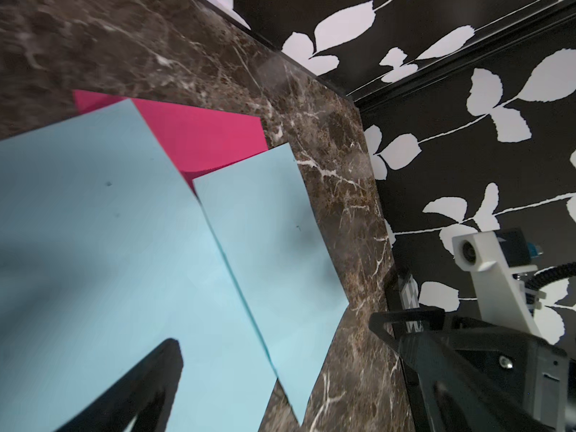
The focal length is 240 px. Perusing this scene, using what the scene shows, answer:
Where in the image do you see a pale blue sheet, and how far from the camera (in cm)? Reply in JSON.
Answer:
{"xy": [69, 243], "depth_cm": 11.4}

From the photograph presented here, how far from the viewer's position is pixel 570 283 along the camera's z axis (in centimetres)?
47.8

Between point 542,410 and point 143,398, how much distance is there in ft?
0.656

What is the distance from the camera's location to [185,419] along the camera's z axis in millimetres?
140

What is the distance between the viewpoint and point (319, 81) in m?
0.402

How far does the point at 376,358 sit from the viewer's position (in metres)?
0.379

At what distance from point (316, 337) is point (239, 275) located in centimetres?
12.3

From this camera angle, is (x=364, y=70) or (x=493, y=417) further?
(x=364, y=70)

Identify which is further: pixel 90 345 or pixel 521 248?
pixel 521 248

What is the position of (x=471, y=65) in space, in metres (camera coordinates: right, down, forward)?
(0.405, -0.311, 0.510)

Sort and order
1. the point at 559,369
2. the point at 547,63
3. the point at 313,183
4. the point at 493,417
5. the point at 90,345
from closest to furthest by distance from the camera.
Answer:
the point at 493,417, the point at 90,345, the point at 559,369, the point at 313,183, the point at 547,63

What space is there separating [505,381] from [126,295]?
0.220 metres

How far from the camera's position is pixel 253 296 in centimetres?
19.5

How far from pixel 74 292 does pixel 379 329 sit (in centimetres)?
22.7

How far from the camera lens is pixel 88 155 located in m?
0.126

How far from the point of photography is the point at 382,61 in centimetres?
46.2

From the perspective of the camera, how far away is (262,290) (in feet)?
0.673

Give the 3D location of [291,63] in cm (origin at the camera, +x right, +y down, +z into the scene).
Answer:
(0.6, -19.8, 33.1)
